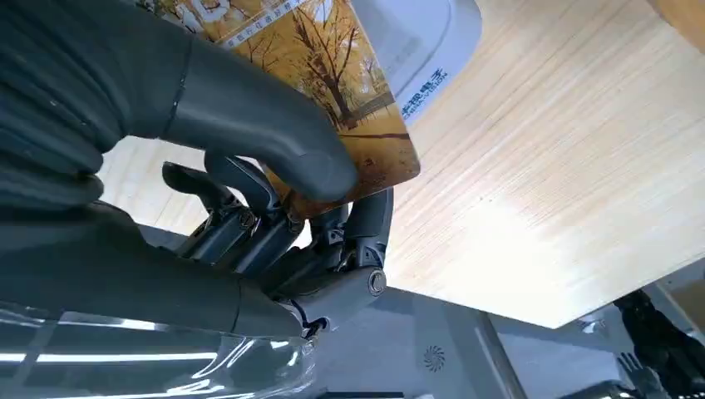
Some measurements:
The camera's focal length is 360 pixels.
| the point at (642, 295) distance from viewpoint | 181.1 centimetres. |
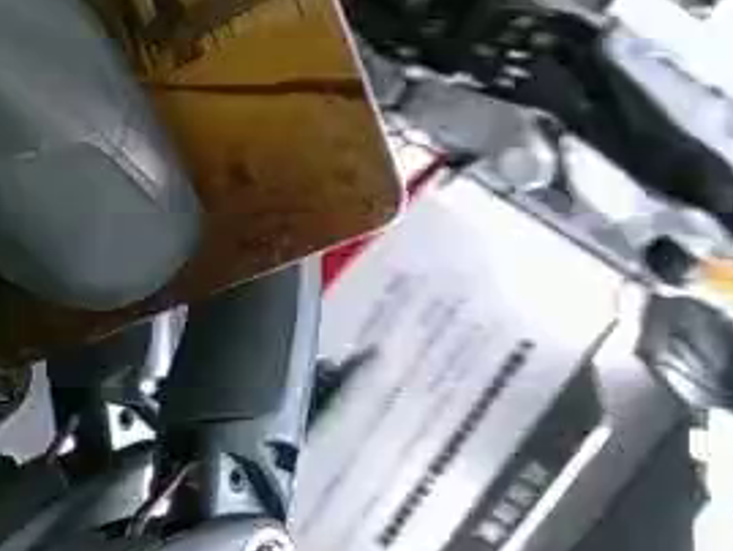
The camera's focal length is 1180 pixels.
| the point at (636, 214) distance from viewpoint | 195.7 centimetres. |
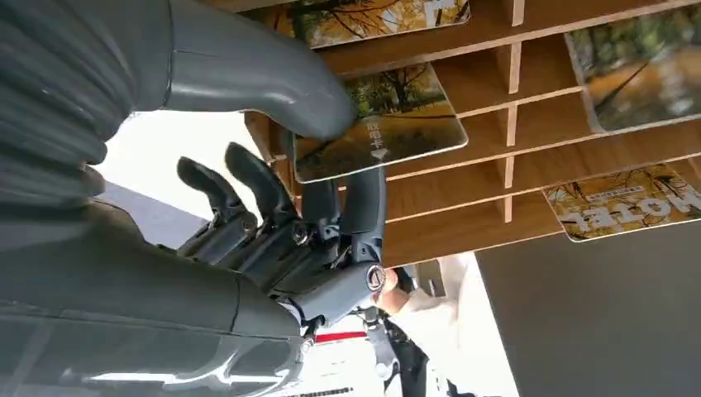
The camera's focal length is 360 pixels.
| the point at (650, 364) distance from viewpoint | 21.7 centimetres. |
